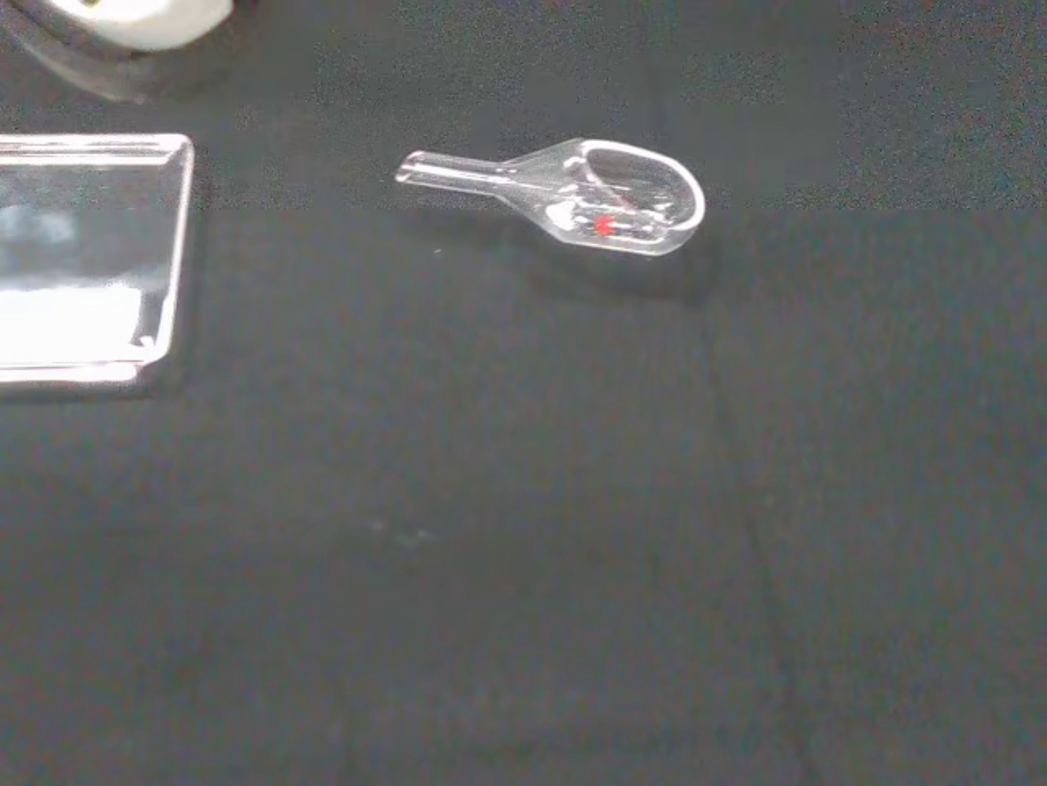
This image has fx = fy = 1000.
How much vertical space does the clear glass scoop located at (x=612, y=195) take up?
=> 0.029m.
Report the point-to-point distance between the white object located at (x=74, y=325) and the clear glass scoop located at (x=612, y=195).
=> 0.182m.
